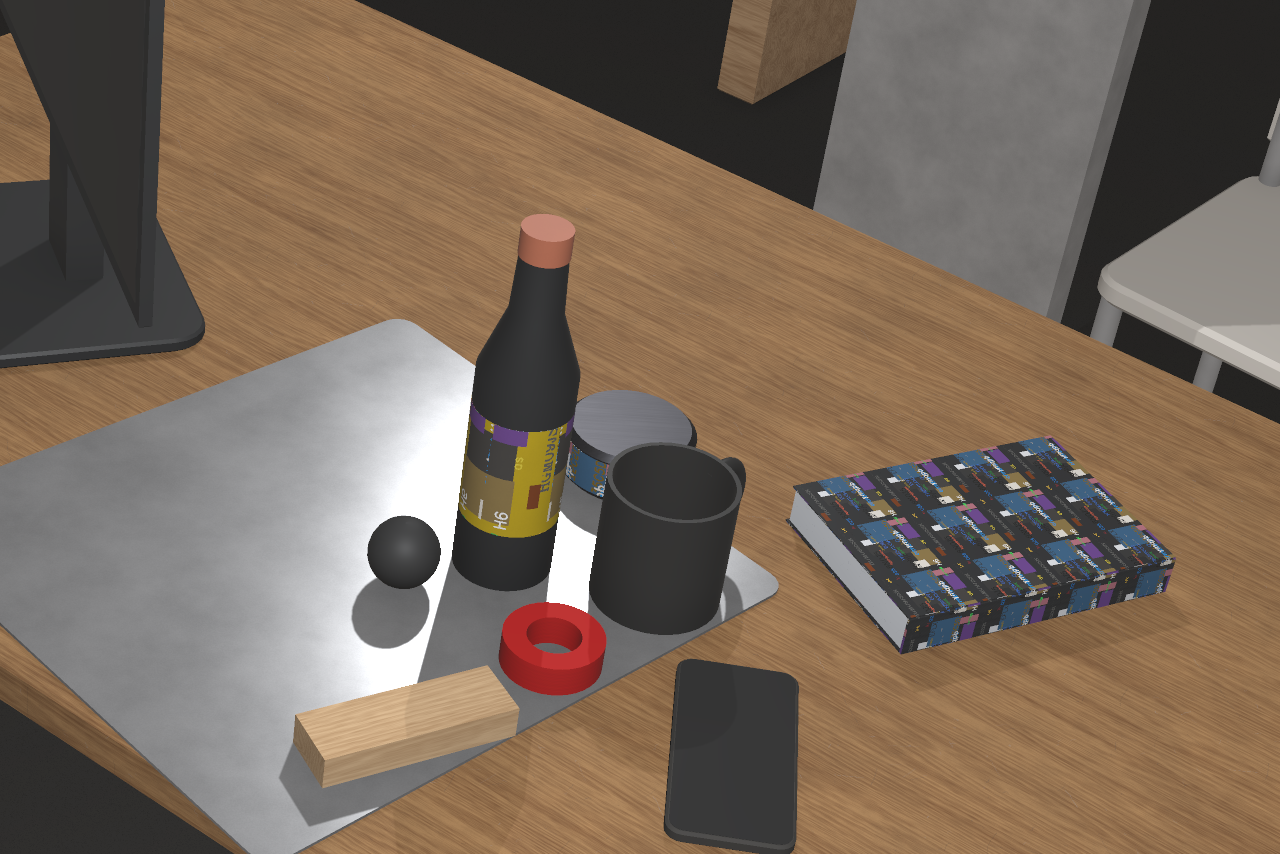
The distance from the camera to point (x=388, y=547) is 1.43m.
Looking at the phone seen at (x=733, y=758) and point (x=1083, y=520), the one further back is point (x=1083, y=520).
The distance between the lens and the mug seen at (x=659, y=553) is 1.42m.
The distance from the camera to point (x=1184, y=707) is 1.47m.
